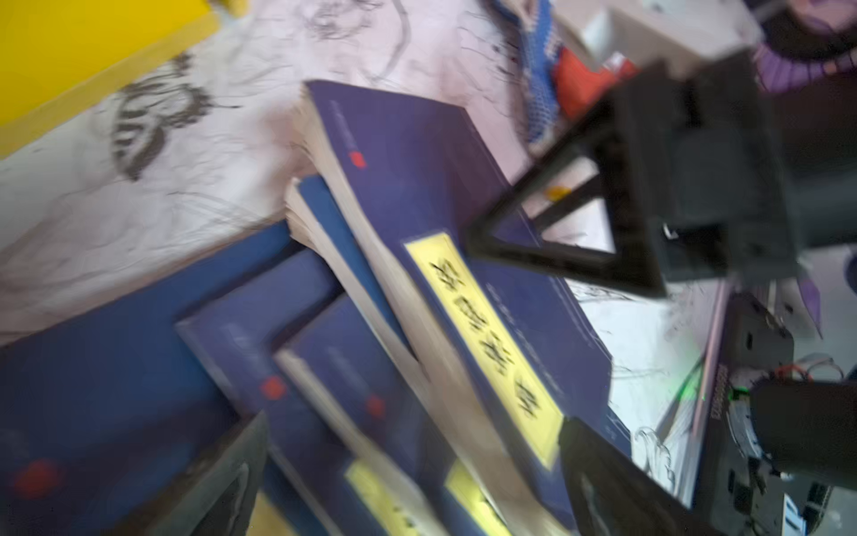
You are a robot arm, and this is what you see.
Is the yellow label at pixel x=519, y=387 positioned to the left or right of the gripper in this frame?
right

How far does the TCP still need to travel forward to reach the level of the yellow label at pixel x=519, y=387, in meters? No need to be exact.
0.03

